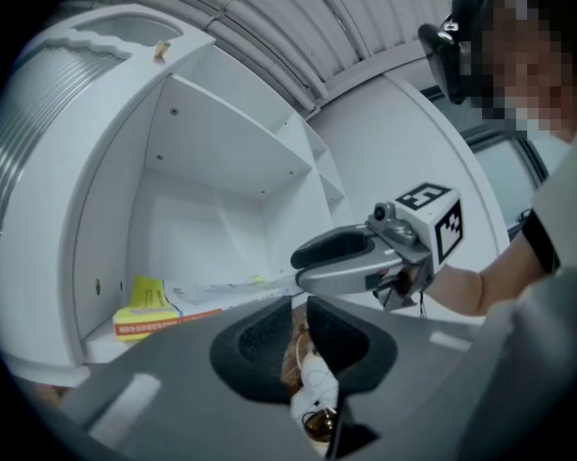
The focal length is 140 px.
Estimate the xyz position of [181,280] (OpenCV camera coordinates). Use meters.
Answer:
(-0.241, 0.113, 0.273)

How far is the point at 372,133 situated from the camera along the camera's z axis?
0.816 m

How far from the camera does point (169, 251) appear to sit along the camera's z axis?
269 millimetres

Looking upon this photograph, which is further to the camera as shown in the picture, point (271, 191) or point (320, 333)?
point (271, 191)

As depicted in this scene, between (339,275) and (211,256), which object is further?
(211,256)

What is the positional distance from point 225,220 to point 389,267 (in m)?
0.403

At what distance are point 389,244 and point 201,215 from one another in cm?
40.4

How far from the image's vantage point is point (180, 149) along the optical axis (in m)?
0.240

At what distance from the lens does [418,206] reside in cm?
10.7

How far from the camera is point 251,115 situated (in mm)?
451

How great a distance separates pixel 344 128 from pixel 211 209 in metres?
1.202

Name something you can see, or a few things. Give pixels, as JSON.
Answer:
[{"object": "book", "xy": [170, 305]}]

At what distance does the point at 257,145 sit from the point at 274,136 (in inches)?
1.72

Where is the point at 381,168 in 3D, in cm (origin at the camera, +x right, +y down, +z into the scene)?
(60.5, -40.7, 77.8)

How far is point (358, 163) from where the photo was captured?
882 millimetres

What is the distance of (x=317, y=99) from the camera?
0.999 metres

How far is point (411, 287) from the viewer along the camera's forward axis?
10.2cm
